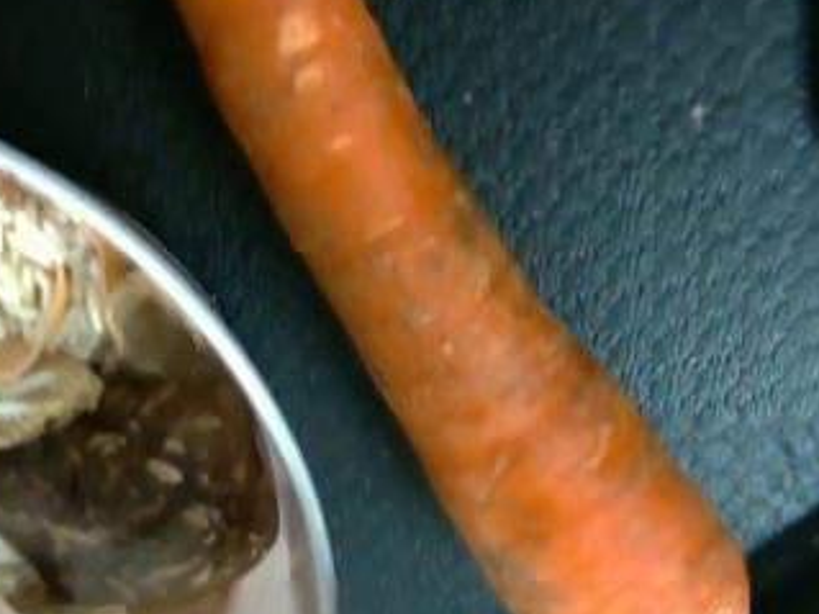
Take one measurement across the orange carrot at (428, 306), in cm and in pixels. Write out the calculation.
Actual span ≈ 2.3 cm
Opposite edges: (360, 353), (509, 252)
Span in the image = √((509 - 360)² + (353 - 252)²) = 180 px
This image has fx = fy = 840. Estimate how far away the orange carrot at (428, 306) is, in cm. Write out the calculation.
Depth = focal length · actual span / span in the image = 840 · 2.3 / 180 = 10.7 cm
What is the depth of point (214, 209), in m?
0.124
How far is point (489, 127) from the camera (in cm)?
11.8
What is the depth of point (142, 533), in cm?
10.0
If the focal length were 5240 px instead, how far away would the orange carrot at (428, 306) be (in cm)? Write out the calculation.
Depth = focal length · actual span / span in the image = 5240 · 2.3 / 180 = 67.0 cm
